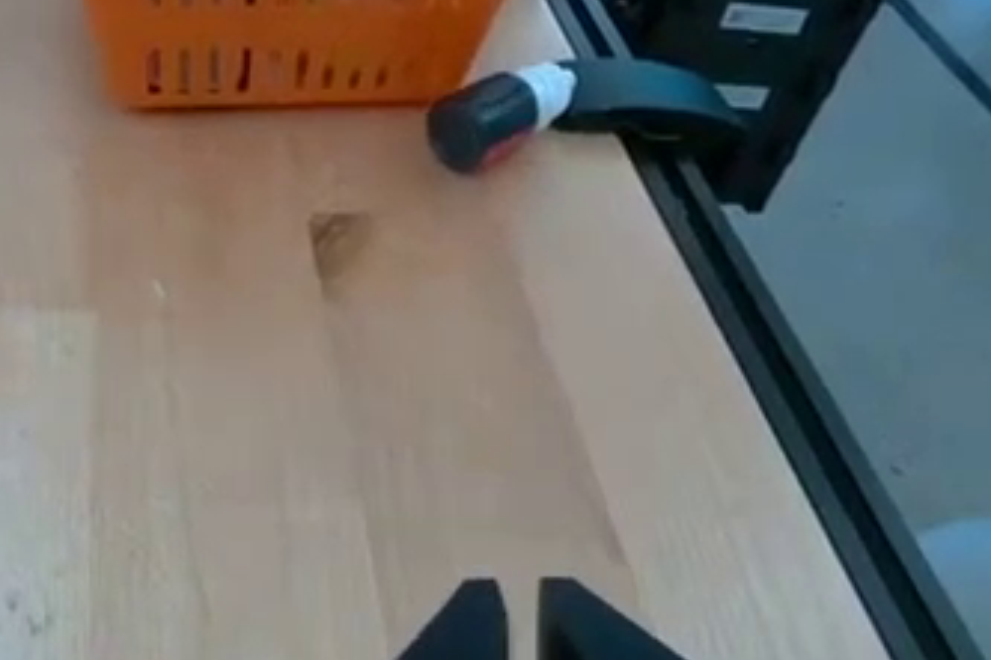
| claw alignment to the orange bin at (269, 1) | left: 4.6 centimetres and up: 7.6 centimetres |
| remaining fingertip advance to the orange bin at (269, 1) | 14.1 centimetres |
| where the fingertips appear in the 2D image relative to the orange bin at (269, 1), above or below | below |
